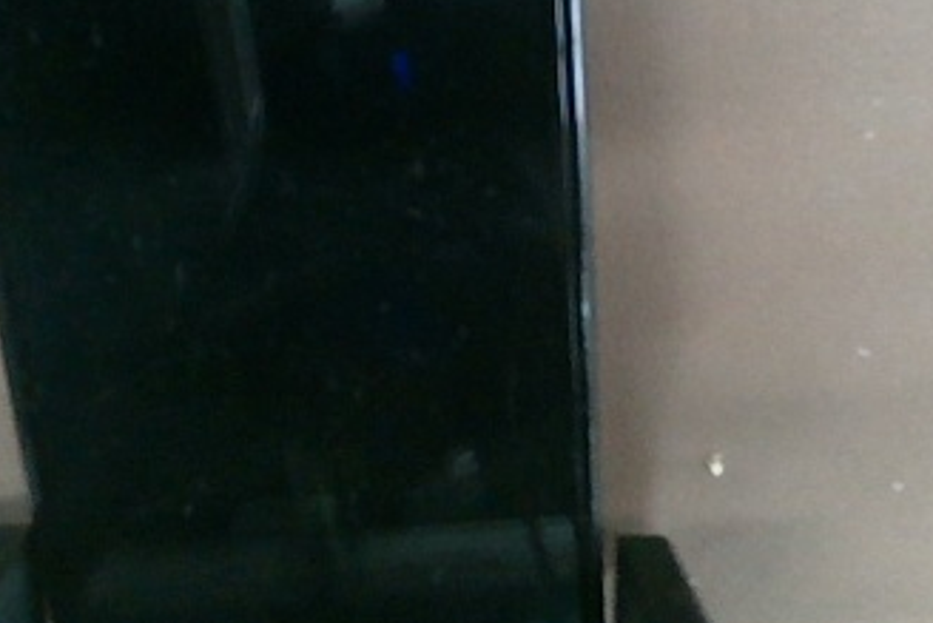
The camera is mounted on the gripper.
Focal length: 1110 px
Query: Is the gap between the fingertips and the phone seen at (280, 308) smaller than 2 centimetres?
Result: no
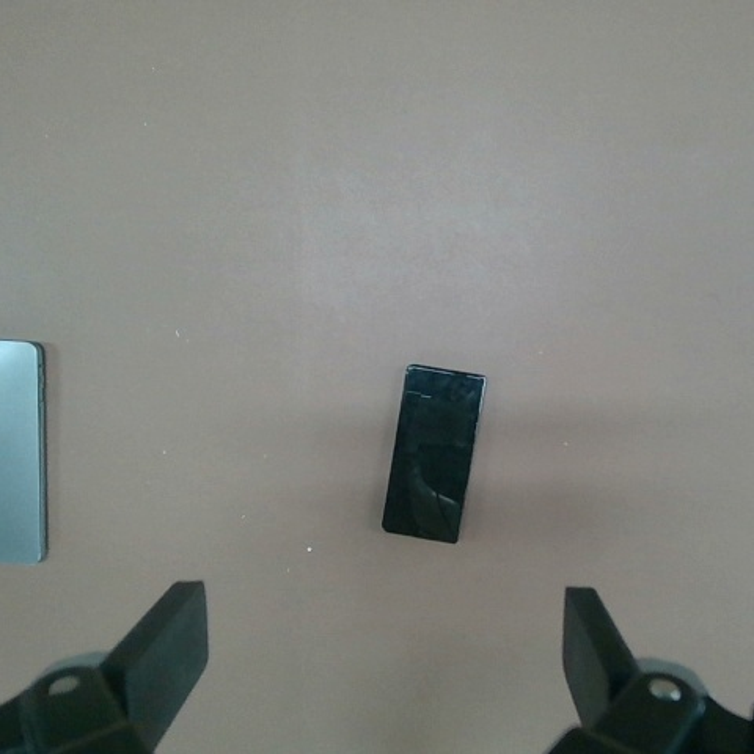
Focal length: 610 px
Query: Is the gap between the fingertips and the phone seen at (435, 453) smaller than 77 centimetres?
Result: yes
